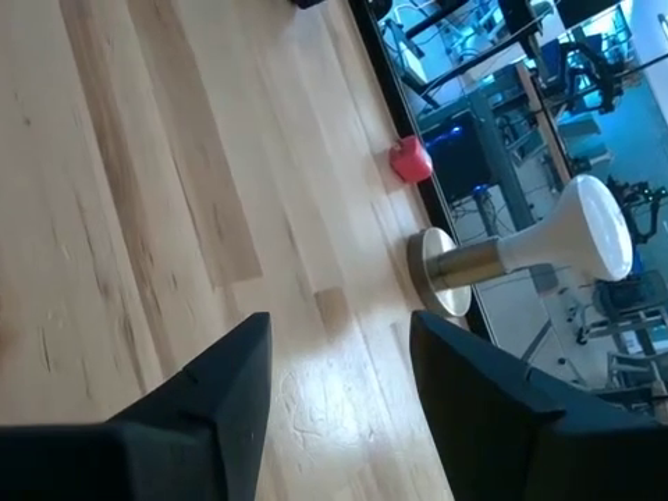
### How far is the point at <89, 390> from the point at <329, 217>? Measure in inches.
9.1 in.

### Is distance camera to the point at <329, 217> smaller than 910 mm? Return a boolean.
True

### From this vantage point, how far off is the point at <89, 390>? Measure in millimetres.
173 mm.

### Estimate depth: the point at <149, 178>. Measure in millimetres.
232 mm.

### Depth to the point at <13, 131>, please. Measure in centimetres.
18.0 cm.

